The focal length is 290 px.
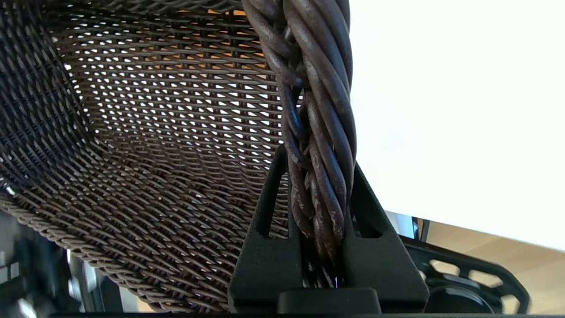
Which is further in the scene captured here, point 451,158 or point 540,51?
point 451,158

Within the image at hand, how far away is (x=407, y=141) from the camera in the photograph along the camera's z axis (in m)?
0.415

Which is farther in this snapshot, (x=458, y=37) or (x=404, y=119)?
(x=404, y=119)

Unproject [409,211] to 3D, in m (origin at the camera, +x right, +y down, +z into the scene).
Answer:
(0.188, 0.076, 0.423)

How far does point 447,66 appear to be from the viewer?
36.9cm

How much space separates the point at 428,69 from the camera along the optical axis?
0.380 meters

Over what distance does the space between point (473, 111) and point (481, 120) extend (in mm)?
15

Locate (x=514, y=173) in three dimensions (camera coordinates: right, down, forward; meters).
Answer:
(0.295, 0.017, 0.361)

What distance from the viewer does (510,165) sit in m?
0.361

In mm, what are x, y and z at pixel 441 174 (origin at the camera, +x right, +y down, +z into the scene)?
(225, 20, 403)

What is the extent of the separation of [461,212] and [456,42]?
0.746ft

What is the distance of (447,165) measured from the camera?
39.8 cm

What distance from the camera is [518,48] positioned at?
12.91 inches

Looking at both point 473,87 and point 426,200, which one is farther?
point 426,200

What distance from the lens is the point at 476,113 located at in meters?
0.368

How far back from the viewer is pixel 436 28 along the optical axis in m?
0.360

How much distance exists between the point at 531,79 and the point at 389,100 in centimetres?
15.9

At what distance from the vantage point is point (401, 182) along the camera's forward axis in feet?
1.403

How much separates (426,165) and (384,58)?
0.164m

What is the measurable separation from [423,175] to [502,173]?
9.4 cm

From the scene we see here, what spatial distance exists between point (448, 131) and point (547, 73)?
0.377 ft
